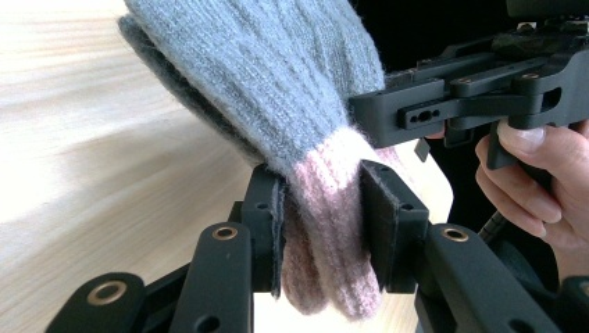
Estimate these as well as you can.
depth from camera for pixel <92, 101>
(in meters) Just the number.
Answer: 0.169
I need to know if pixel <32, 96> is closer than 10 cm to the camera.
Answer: no
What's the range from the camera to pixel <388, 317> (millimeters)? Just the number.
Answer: 249
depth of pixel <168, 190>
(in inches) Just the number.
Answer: 6.9
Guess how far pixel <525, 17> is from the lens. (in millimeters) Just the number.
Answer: 160
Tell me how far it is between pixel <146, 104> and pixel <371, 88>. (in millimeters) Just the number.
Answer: 141
